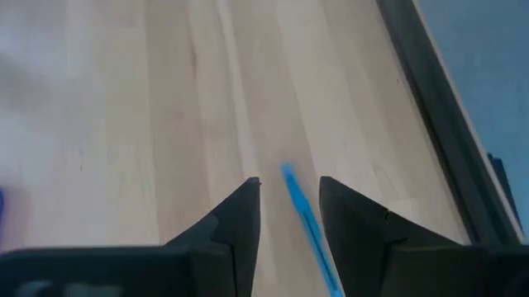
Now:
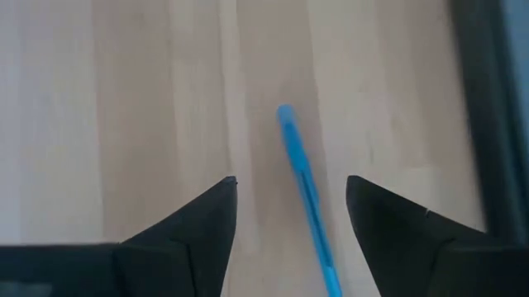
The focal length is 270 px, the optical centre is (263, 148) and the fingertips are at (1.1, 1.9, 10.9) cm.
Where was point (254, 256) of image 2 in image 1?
[274, 285]
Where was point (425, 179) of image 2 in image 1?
[409, 209]
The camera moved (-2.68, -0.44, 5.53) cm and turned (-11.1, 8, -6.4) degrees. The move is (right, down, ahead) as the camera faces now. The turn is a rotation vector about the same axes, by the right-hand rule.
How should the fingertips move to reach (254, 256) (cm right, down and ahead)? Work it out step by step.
In image 1: (274, 285)
Lens distortion: small
Without the rotation = (274, 285) rotated by (11.1, -8, 6.4) degrees = (225, 224)
Shift in y = 224 − 256 = -32 px
Pixels from centre = 224 − 148 = 76 px
Depth = (focal length × move down − pixels from centre × move ahead) ÷ shift = (270 × (-0.44) − 76 × 5.53) ÷ (-32) = (-118.8 − 420.28) ÷ (-32) = -539.08 ÷ (-32) = 16.8 cm
Right of the camera = (x − centre x) × depth ÷ focal length = (254 − 263) × 16.8 ÷ 270 = -0.6 cm
Down from the camera = (y − centre y) × depth ÷ focal length = (256 − 148) × 16.8 ÷ 270 = 6.7 cm
Offset = (right, down, depth) − fingertips = (-0.6, 6.7, 16.8) − (1.1, 1.9, 10.9) = (-1.7, 4.8, 5.9) cm
Between the fingers? no
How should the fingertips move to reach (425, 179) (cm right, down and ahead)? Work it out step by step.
In image 1: (409, 209)
Lens distortion: small
Without the rotation = (409, 209) rotated by (11.1, -8, 6.4) degrees = (356, 166)
Shift in x = 356 − 425 = -69 px
Pixels from centre = 356 − 263 = 93 px
Depth = (focal length × move right − pixels from centre × move ahead) ÷ shift = (270 × (-2.68) − 93 × 5.53) ÷ (-69) = (-723.6 − 514.29) ÷ (-69) = -1237.89 ÷ (-69) = 17.9 cm
Right of the camera = (x − centre x) × depth ÷ focal length = (425 − 263) × 17.9 ÷ 270 = 10.7 cm
Down from the camera = (y − centre y) × depth ÷ focal length = (179 − 148) × 17.9 ÷ 270 = 2.1 cm
Offset = (right, down, depth) − fingertips = (10.7, 2.1, 17.9) − (1.1, 1.9, 10.9) = (9.6, 0.2, 7.0) cm
Between the fingers? no
